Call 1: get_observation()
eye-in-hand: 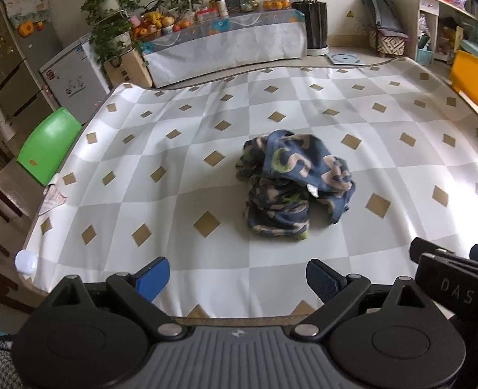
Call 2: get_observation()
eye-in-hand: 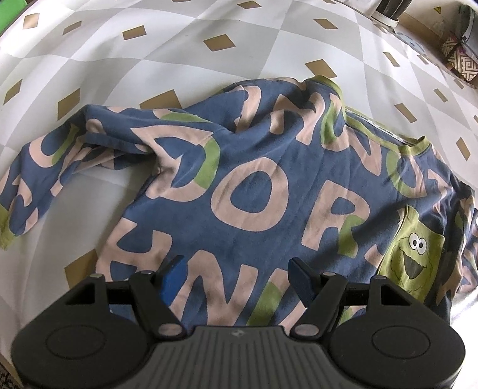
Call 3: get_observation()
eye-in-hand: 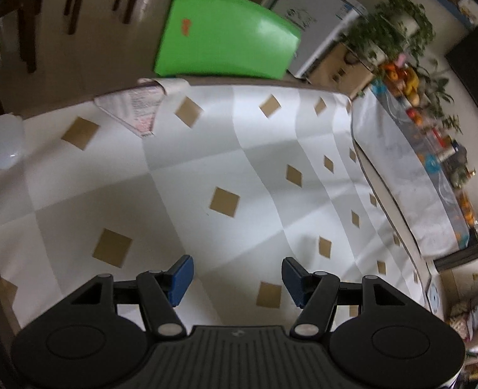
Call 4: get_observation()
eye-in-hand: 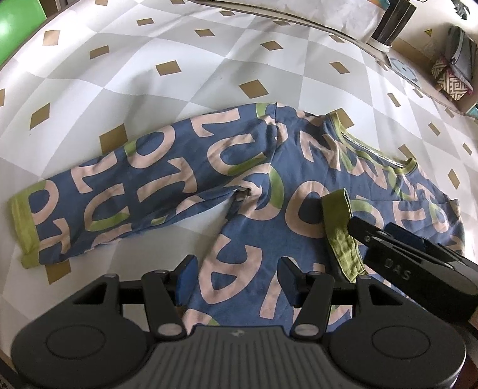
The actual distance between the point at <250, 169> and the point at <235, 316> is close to 16.0 centimetres.
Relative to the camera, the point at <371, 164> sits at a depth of 32.8 centimetres.
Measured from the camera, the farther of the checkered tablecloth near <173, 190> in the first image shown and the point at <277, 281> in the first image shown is the checkered tablecloth near <173, 190> in the first image shown.
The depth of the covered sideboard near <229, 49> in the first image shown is 151.3 centimetres.
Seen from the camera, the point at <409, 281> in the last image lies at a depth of 10.3 centimetres.
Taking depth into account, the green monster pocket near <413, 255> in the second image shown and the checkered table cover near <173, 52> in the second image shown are 41.9 centimetres apart.
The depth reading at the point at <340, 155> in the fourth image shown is 32.4 centimetres.
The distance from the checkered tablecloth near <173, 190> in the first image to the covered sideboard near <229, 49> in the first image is 145.3 centimetres.
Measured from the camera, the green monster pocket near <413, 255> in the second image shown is 19.2 centimetres away.
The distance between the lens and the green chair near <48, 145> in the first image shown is 59.4 centimetres.
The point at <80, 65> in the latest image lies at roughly 33.6 centimetres from the camera.
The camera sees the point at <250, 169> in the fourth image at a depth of 26.1 centimetres.
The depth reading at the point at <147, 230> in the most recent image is 23.5 centimetres.
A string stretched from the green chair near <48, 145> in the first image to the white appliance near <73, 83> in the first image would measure 131.0 centimetres.
